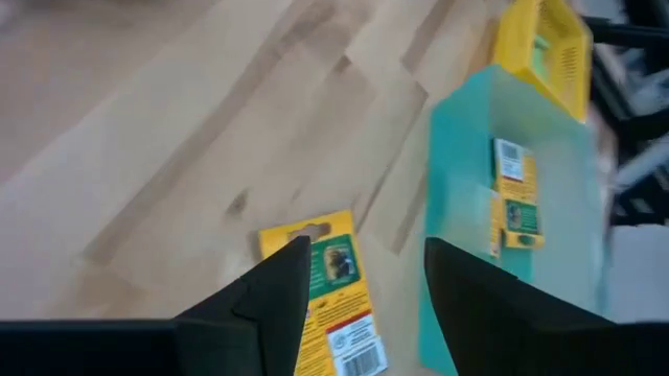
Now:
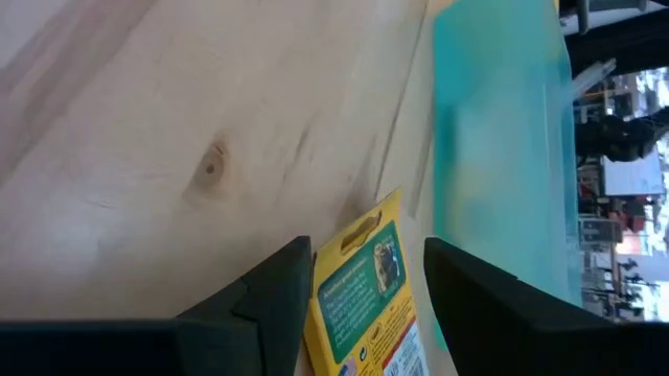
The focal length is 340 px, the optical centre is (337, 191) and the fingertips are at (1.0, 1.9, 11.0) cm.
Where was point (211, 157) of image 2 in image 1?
[238, 201]
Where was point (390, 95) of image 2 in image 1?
[374, 171]
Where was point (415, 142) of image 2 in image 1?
[402, 202]
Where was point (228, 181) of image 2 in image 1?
[245, 212]
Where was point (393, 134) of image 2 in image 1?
[377, 195]
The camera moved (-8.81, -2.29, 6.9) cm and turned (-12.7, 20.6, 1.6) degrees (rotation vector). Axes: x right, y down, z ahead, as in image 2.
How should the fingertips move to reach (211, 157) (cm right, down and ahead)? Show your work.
Same point in image 1: (238, 201)
Lens distortion: small
Without the rotation = (238, 201) rotated by (12.7, -20.6, -1.6) degrees = (77, 124)
Parallax in x = 77 - 211 = -134 px
Pixels from centre = 77 - 337 = -260 px
Depth = (focal length × move right - pixels from centre × move ahead) / parallax = (340 × (-8.81) - (-260) × 6.9) / (-134) = (-2995.4 - (-1794)) / (-134) = -1201.4 / (-134) = 9.0 cm
Right of the camera = (x - centre x) × depth / focal length = (211 - 337) × 9.0 / 340 = -3.3 cm
Down from the camera = (y - centre y) × depth / focal length = (157 - 191) × 9.0 / 340 = -0.9 cm
Offset = (right, down, depth) - fingertips = (-3.3, -0.9, 9.0) - (1.0, 1.9, 11.0) = (-4.3, -2.8, -2.0) cm
Between the fingers? no
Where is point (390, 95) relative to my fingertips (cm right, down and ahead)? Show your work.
Same point in image 1: (374, 171)
Lens distortion: small
Without the rotation = (374, 171) rotated by (12.7, -20.6, -1.6) degrees = (246, 91)
Parallax in x = 246 - 390 = -144 px
Pixels from centre = 246 - 337 = -91 px
Depth = (focal length × move right - pixels from centre × move ahead) / parallax = (340 × (-8.81) - (-91) × 6.9) / (-144) = (-2995.4 - (-627.9)) / (-144) = -2367.5 / (-144) = 16.4 cm
Right of the camera = (x - centre x) × depth / focal length = (390 - 337) × 16.4 / 340 = 2.6 cm
Down from the camera = (y - centre y) × depth / focal length = (95 - 191) × 16.4 / 340 = -4.6 cm
Offset = (right, down, depth) - fingertips = (2.6, -4.6, 16.4) - (1.0, 1.9, 11.0) = (1.6, -6.5, 5.4) cm
Between the fingers? no
